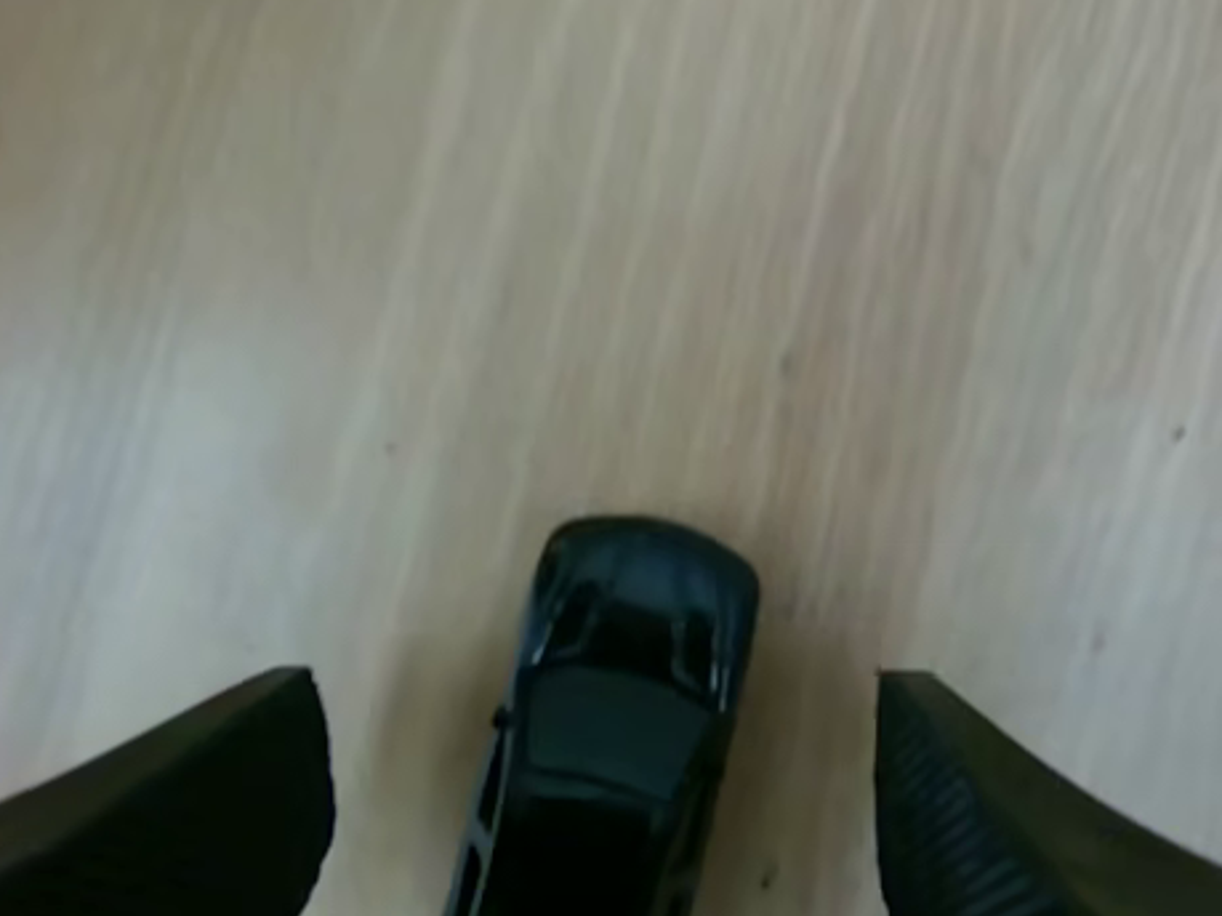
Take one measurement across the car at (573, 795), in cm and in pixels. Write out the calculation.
Physical size ~ 2.6 cm
Edge pixels: (484, 776), (708, 826)
Size in pixels = sqrt((708 - 484)**2 + (826 - 776)**2) = 230 px
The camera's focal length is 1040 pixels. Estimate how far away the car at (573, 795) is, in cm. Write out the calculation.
Depth = focal length * physical size / size in pixels = 1040 * 2.6 / 230 = 11.8 cm
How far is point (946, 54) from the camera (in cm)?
14.0
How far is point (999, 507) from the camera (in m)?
0.135
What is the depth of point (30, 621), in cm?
13.4
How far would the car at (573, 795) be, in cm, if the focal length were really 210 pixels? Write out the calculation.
Depth = focal length * physical size / size in pixels = 210 * 2.6 / 230 = 2.4 cm
